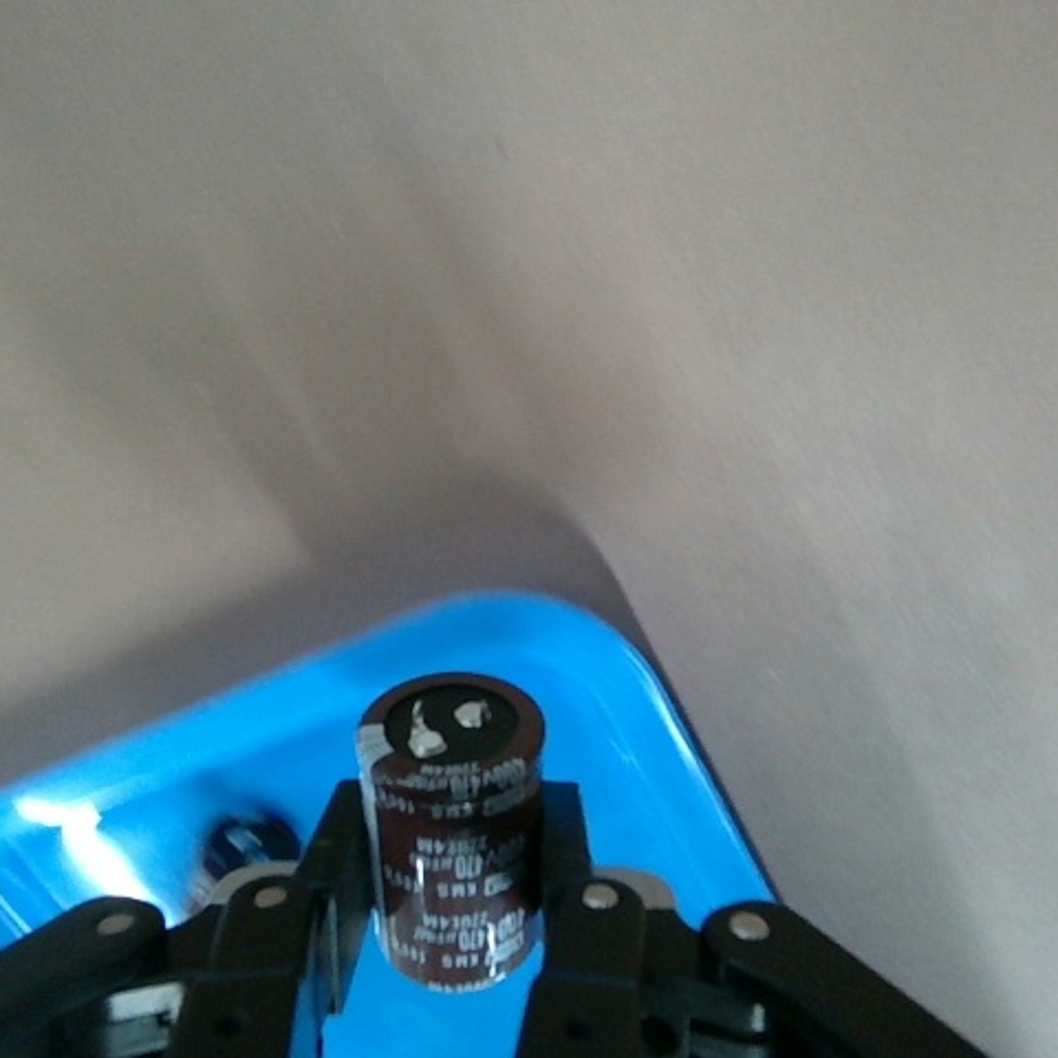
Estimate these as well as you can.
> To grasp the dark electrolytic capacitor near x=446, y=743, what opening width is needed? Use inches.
I'd estimate 1.0 in.
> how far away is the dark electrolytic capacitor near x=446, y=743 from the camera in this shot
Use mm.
Approximately 131 mm.
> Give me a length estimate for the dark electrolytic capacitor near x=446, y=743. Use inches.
Maybe 2.0 in.
